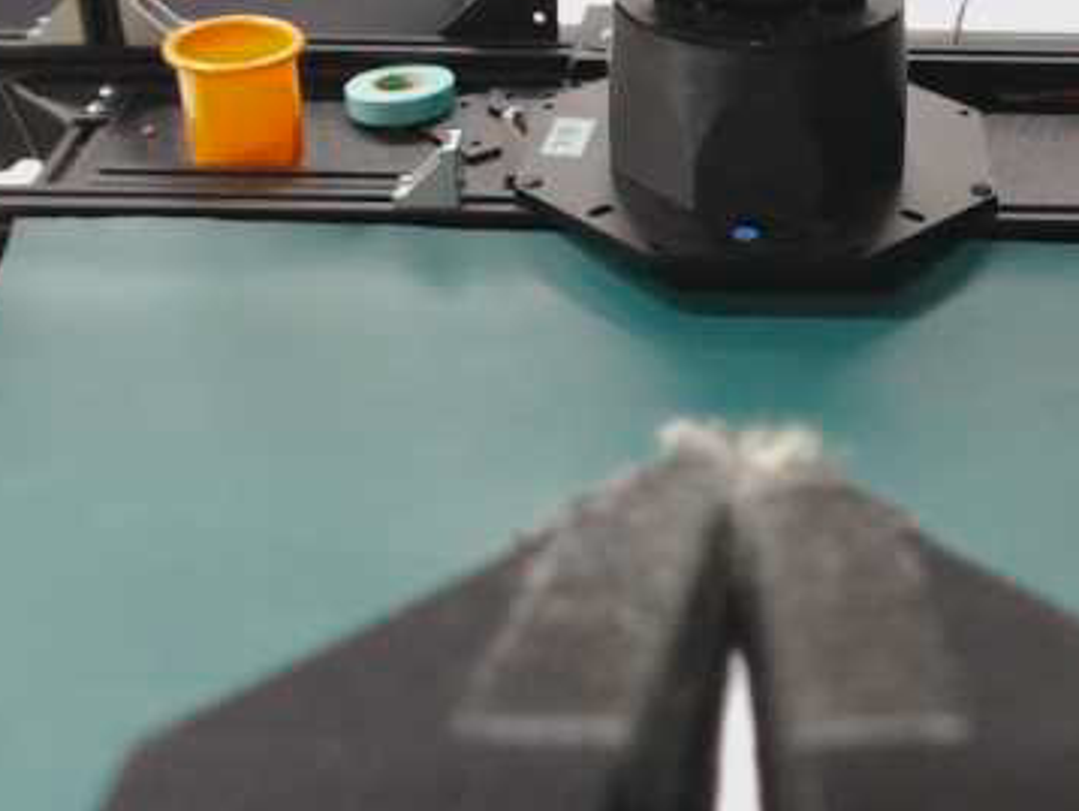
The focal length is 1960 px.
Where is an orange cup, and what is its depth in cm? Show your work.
Position in the image: (236, 91)
Opposite edges: (179, 93), (302, 93)
Span in pixels = 302 − 179 = 123 px
Real span ≈ 5.4 cm
Depth = focal length × real span / span in pixels = 1960 × 5.4 / 123 = 86.0 cm
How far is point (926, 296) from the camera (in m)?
0.803
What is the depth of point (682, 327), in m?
0.779
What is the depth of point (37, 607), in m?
0.615
